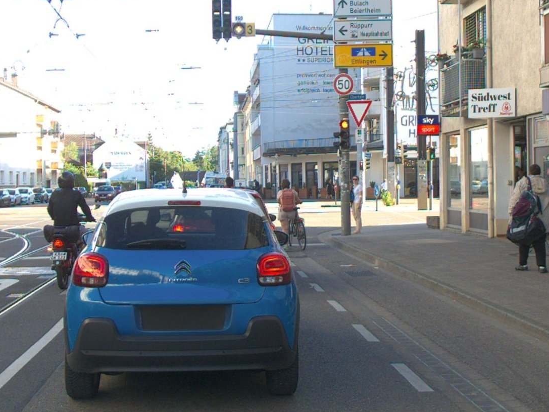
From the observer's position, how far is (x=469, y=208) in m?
21.2

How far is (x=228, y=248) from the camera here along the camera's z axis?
568 cm

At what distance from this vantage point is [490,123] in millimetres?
18934

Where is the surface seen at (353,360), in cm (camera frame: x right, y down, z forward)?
(71, 132, 736)

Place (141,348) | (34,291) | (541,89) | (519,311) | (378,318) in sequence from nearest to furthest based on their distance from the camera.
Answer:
(141,348) → (519,311) → (378,318) → (34,291) → (541,89)

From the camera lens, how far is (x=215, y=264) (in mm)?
5599

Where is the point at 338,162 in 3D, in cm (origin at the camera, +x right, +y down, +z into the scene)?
(542, -354, 6930)

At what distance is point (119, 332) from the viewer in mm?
5453

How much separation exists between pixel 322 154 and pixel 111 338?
215 ft

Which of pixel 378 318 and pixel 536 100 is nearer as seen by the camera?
pixel 378 318

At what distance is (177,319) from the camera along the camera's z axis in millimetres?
5496

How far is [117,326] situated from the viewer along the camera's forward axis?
549 centimetres

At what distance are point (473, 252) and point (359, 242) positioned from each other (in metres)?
4.18

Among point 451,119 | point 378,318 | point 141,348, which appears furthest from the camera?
point 451,119

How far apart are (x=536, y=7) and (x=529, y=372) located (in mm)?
11436

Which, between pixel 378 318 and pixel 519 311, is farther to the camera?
pixel 378 318

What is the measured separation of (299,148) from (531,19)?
5219cm

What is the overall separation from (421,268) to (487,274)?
4.63 ft

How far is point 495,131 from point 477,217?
2.50 meters

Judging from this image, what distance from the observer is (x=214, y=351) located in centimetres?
553

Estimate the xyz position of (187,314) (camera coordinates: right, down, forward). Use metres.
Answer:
(-0.59, 0.69, 5.49)

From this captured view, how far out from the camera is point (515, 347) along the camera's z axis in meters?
7.69

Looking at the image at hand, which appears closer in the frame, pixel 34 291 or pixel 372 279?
pixel 34 291
